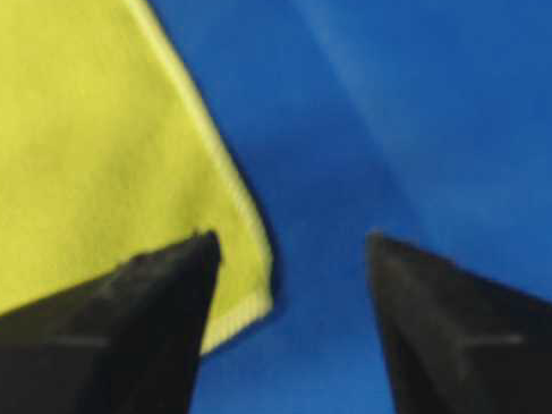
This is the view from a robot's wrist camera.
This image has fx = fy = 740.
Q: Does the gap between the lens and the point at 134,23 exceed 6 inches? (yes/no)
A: Yes
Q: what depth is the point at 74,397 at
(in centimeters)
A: 7.8 centimeters
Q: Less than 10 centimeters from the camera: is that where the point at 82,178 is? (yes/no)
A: No
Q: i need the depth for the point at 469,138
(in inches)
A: 10.0 inches
